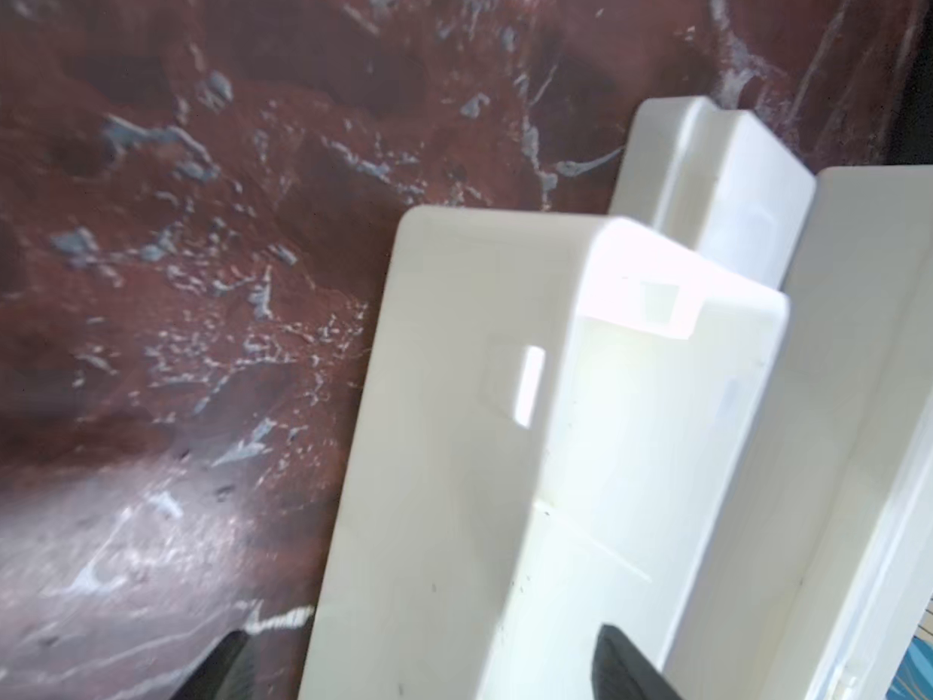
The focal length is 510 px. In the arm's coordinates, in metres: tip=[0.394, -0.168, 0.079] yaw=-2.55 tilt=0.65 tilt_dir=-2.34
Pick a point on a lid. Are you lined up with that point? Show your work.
Lid: pixel (521, 458)
Spot straight below the gripper: (293, 496)
Error right in the picture ≈ 0.020 m
Error up in the picture ≈ 0.032 m
Picture right, in the arm's axes = (cos(yaw), sin(yaw)) = (cos(-2.55), sin(-2.55)) = (-0.830, -0.558)
Picture up, in the arm's axes = (-sin(yaw), cos(yaw)) = (0.558, -0.830)
Move = error right × picture right + error up × picture up = 0.020 × (-0.830, -0.558) + 0.032 × (0.558, -0.830) = (0.001, -0.038) m
Goal = tip + move = (0.394, -0.168) + (0.001, -0.038) = (0.395, -0.206) m
Length of the move = √(0.001² + (-0.038)²) = 0.038 m
Lined up (within 0.02 m)? 0.038 ≥ 0.02, so no
